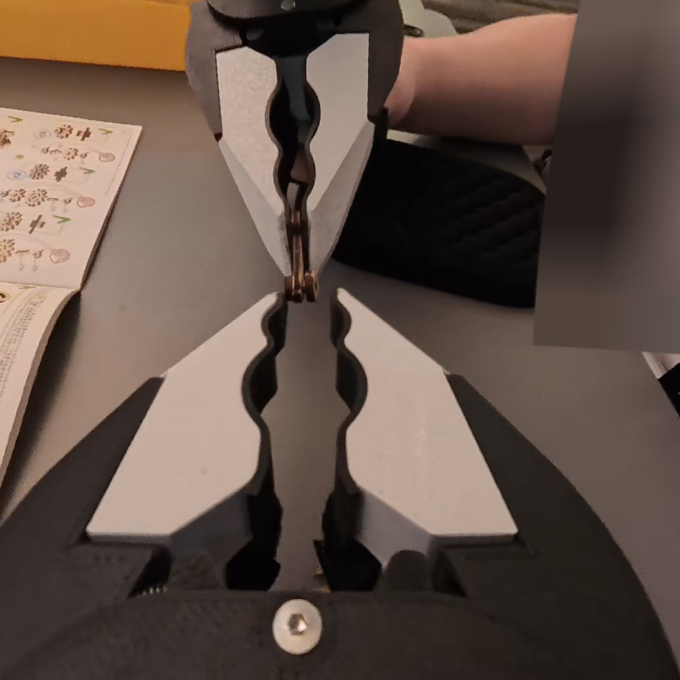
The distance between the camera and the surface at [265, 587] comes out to 16.0 cm.
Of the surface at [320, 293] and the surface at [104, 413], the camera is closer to the surface at [104, 413].
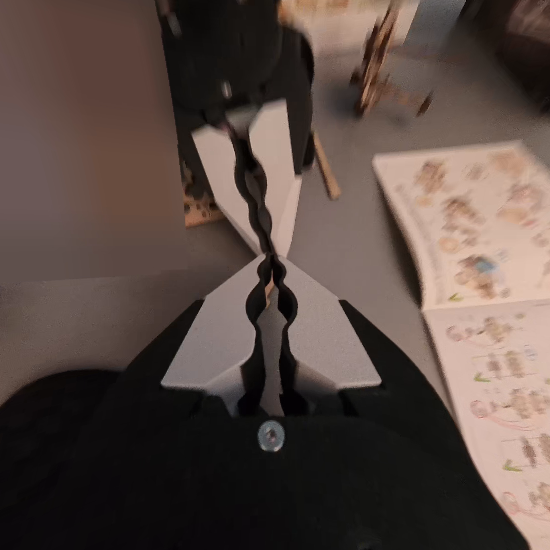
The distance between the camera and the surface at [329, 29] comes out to 25.9 cm.
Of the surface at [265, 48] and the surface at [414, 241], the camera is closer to the surface at [265, 48].
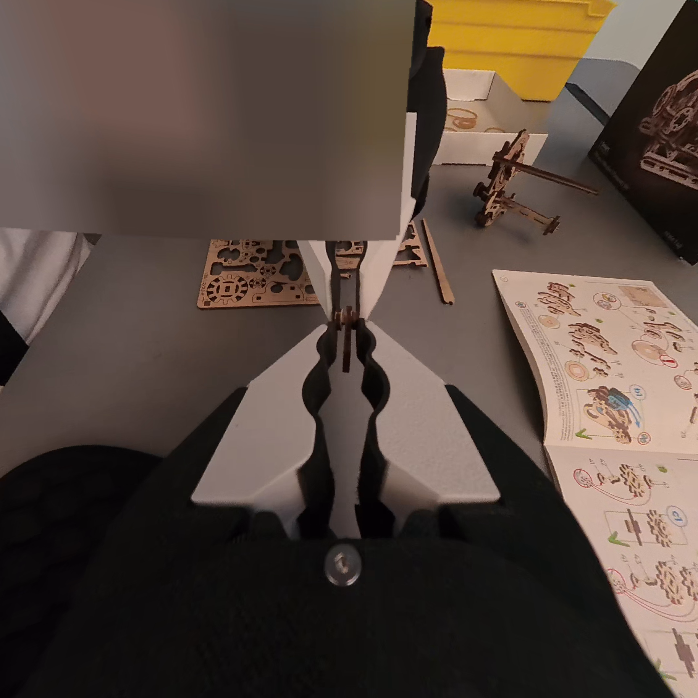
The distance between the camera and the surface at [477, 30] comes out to 39.6 cm.
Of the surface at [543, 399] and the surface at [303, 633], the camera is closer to the surface at [303, 633].
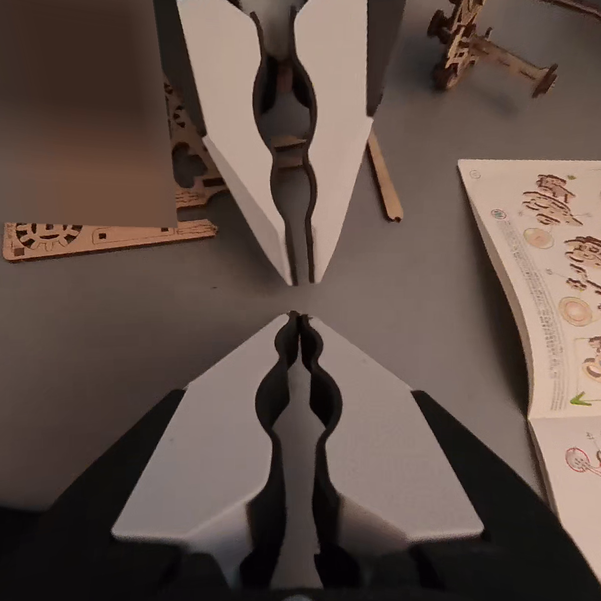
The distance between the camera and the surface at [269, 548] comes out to 13.5 cm.
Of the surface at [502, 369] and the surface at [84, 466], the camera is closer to the surface at [84, 466].
